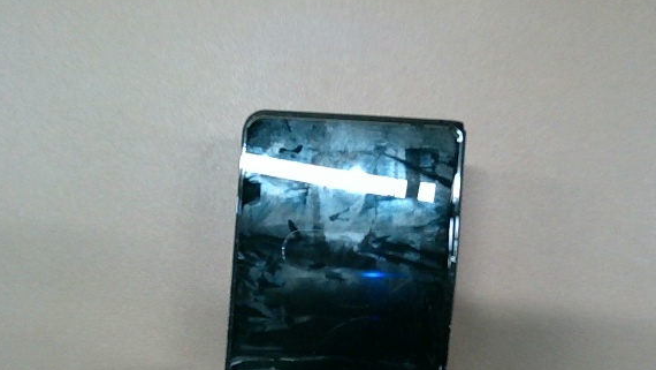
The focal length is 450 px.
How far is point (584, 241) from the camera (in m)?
0.18
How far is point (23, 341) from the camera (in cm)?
18.4
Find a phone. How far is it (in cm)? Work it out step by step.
Location: (350, 201)
Edges: (230, 313), (449, 327)
Apparent size = sqrt((449 - 230)^2 + (327 - 313)^2) = 219 px
Real size ≈ 6.9 cm
Distance from the camera = focal length * real size / apparent size = 450 * 6.9 / 219 = 14.2 cm
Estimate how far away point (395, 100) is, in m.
0.18
